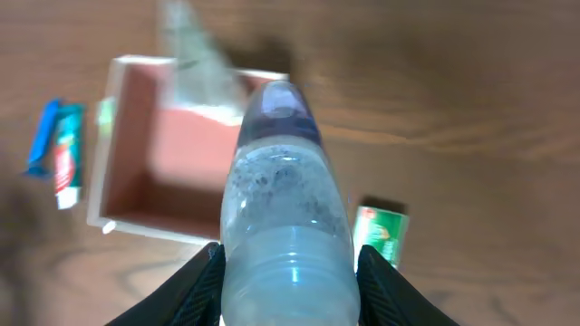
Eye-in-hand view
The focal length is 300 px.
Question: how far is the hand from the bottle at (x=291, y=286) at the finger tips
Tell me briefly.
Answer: approx 2.7cm

